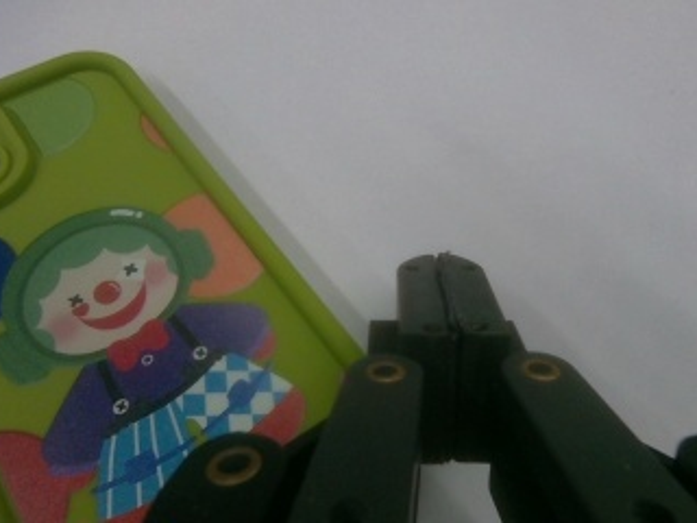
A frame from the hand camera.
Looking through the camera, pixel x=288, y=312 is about 112 millimetres away.
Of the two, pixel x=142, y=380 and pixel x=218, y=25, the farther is pixel x=218, y=25.
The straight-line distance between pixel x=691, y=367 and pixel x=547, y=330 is 38 millimetres.
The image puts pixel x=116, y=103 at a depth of 144 millimetres.
